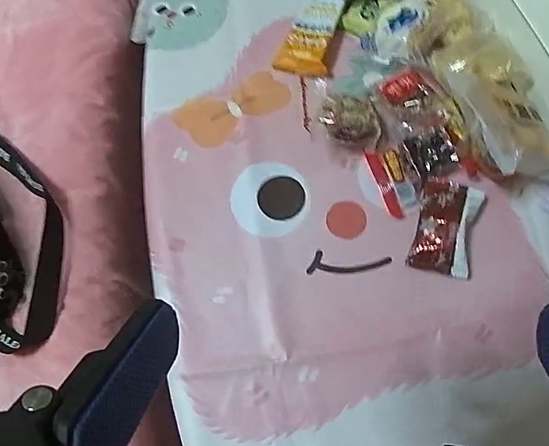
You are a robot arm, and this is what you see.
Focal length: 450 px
depth reading for the brown sachet at pixel (441, 229) (cm):
34.7
the cartoon-face mat at pixel (282, 342) distance from lens (cm):
34.5
the orange bar at pixel (308, 37) camera range (cm):
41.9
the surface at (447, 173) distance from lens (cm):
38.2
3D dist the orange bar at pixel (308, 37) to the brown sachet at pixel (441, 229) (cm):
22.6
